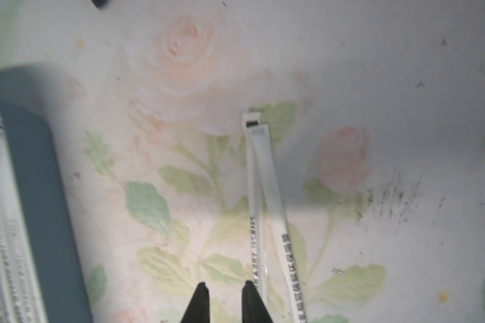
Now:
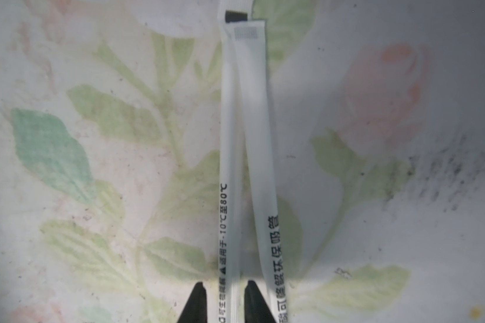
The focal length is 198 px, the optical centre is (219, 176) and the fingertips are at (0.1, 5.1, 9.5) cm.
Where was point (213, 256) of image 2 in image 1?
[247, 264]
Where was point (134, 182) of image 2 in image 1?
[196, 219]
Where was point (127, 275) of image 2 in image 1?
[191, 282]
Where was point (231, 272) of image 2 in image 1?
[261, 274]
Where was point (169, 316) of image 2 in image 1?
[220, 311]
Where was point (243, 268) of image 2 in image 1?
[269, 270]
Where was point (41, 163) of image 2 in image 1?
[140, 211]
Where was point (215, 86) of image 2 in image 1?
[242, 159]
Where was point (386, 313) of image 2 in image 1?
[376, 301]
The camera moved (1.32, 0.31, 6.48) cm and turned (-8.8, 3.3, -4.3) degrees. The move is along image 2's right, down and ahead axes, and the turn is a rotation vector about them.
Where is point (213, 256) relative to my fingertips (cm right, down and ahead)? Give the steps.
Match in image 1: (247, 264)
Lens distortion: small, but non-square pixels can throw off triangulation
Depth by eye ≈ 10.8 cm
Right of the camera ≈ -0.3 cm
Down from the camera ≈ 4.1 cm
Offset = (right, down, depth) - fingertips = (-0.3, 4.1, 10.8) - (0.1, 5.1, 9.5) = (-0.4, -1.0, 1.3) cm
Between the fingers? no
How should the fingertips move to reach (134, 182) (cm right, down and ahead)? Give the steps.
Match in image 1: (196, 219)
Lens distortion: small
Without the rotation = (196, 219) rotated by (8.8, -3.3, 4.3) degrees = (183, 186)
Parallax in x = 183 - 134 = 49 px
Pixels from centre = 183 - 219 = -36 px
Depth = (focal length * move right - pixels from centre * move ahead) / parallax = (198 * 1.32 - (-36) * 6.48) / 49 = (261.36 - (-233.28)) / 49 = 494.64 / 49 = 10.1 cm
Right of the camera = (x - centre x) * depth / focal length = (134 - 219) * 10.1 / 198 = -4.3 cm
Down from the camera = (y - centre y) * depth / focal length = (182 - 176) * 10.1 / 198 = 0.3 cm
Offset = (right, down, depth) - fingertips = (-4.3, 0.3, 10.1) - (0.1, 5.1, 9.5) = (-4.4, -4.8, 0.6) cm
Between the fingers? no
